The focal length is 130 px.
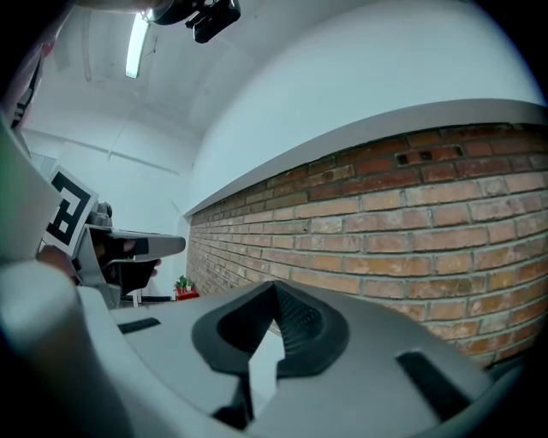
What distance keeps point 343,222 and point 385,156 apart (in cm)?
23.9

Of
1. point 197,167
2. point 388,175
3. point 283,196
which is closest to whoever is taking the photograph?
point 388,175

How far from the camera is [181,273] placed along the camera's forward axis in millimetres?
1626

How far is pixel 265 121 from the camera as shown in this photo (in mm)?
532

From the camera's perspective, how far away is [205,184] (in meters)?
1.008

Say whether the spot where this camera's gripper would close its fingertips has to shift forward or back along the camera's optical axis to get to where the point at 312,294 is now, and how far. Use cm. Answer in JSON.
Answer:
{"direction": "back", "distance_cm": 2.5}

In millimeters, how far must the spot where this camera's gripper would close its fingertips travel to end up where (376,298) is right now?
340

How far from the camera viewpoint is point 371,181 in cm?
31.6

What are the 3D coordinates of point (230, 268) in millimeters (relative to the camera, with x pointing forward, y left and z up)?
(745, 264, -310)

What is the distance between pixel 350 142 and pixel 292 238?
37.1 centimetres

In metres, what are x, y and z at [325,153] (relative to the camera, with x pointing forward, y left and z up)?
(0.378, -0.169, 0.210)

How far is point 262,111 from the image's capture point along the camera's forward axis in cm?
57.9

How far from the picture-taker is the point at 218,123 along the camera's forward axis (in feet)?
4.468

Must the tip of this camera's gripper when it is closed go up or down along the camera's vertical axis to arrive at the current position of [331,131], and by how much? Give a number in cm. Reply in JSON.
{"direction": "up", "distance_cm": 27.9}

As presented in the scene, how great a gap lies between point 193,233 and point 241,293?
1798mm

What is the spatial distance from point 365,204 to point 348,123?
0.219 metres

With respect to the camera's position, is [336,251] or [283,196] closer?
[336,251]

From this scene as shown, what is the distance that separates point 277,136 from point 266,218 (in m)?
0.351

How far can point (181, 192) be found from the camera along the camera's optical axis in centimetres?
182.8

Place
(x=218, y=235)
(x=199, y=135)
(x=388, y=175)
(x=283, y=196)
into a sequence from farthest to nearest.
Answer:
1. (x=199, y=135)
2. (x=218, y=235)
3. (x=283, y=196)
4. (x=388, y=175)

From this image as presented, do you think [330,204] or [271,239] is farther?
[271,239]

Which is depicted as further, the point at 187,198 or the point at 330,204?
the point at 187,198

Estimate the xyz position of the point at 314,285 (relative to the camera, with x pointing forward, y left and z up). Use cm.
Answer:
(37.6, -13.1, -21.6)

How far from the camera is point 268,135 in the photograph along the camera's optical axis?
18.88 inches

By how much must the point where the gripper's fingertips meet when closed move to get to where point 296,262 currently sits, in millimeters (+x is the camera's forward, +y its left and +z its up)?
(336, -89, -105)

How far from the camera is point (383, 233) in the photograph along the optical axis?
276mm

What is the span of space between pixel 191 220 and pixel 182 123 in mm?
1852
